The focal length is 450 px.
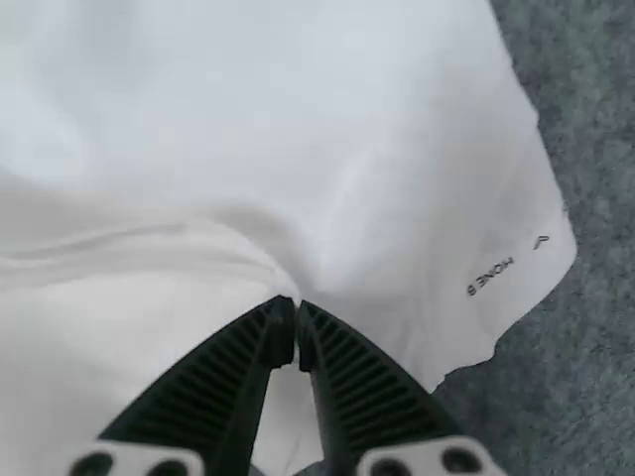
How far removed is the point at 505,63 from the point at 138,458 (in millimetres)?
146

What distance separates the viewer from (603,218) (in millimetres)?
177

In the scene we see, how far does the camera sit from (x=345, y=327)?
117 millimetres

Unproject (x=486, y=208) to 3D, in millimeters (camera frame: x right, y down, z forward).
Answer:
(53, -10, 149)

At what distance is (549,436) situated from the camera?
192 mm

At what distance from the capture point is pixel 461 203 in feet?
0.478

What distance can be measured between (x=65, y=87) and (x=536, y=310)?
17.5cm

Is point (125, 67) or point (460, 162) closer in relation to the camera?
point (125, 67)

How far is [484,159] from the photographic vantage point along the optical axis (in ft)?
0.477

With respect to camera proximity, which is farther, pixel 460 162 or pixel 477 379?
pixel 477 379

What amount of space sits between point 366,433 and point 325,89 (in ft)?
0.307

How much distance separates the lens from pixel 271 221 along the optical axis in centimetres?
13.4

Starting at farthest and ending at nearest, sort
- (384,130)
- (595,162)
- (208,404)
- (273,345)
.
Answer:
(595,162) > (384,130) > (273,345) > (208,404)

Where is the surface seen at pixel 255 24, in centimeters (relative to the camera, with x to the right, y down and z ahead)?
(-2.0, -5.9, 12.5)

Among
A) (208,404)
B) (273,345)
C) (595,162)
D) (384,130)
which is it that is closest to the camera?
(208,404)

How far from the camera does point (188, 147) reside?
0.126 metres

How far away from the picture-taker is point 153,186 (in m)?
0.125

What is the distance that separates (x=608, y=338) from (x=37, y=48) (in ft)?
0.744

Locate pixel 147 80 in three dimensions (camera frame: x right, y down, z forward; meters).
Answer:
(-0.049, -0.043, 0.122)

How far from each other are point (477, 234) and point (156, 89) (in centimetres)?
10.8

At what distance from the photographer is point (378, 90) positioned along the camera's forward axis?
0.135 m

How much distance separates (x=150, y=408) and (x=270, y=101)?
0.281 feet

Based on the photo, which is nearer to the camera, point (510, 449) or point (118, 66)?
point (118, 66)
